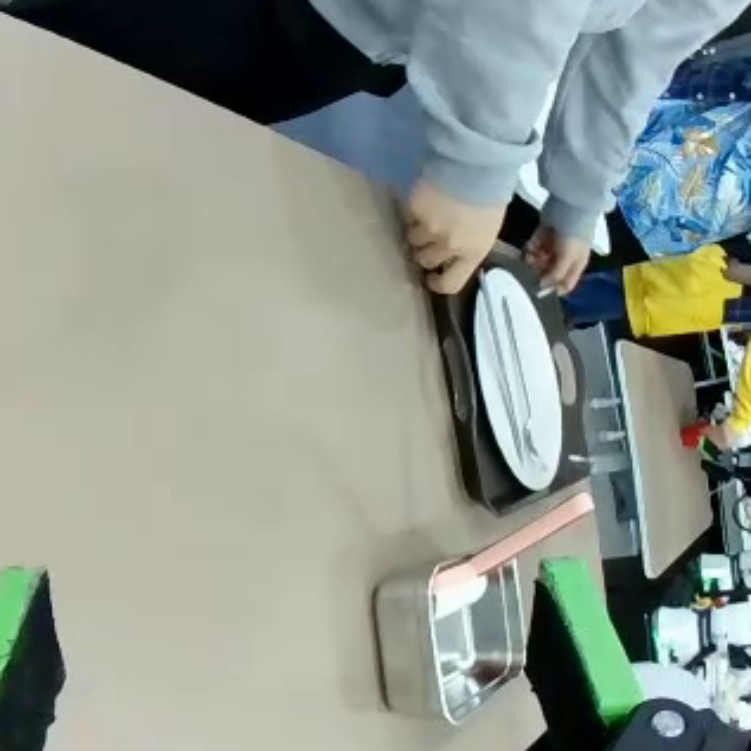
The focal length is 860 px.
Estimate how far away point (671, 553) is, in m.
2.16
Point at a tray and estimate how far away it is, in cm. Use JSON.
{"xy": [491, 486], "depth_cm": 84.9}
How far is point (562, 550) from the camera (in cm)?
101.6
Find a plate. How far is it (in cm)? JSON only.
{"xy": [503, 297], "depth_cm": 96.4}
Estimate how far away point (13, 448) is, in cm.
40.6
